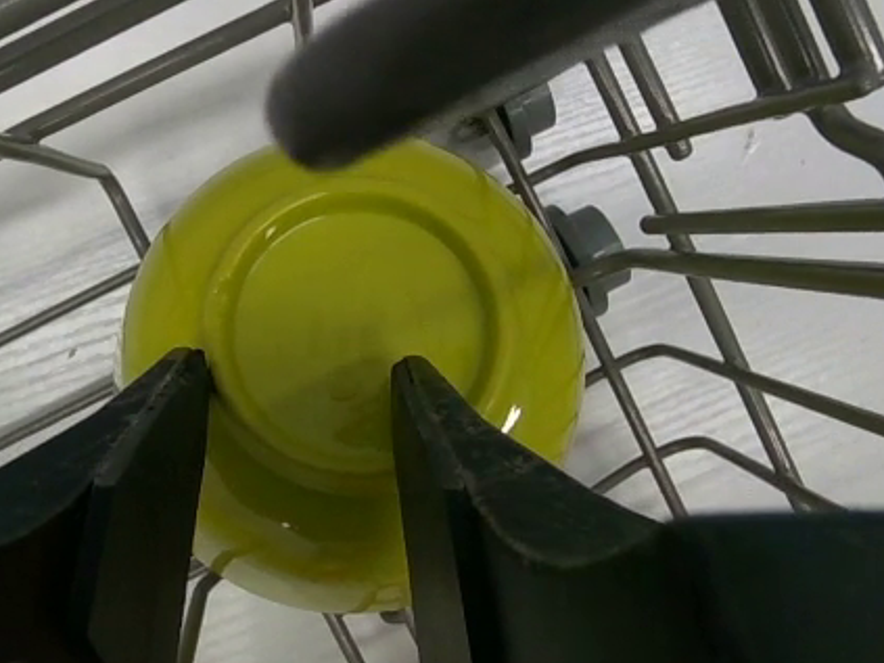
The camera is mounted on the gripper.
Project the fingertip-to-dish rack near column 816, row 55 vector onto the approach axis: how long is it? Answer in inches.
0.6

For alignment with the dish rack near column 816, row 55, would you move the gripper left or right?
right

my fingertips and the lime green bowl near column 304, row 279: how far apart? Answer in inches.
0.6

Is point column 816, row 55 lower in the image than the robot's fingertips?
no

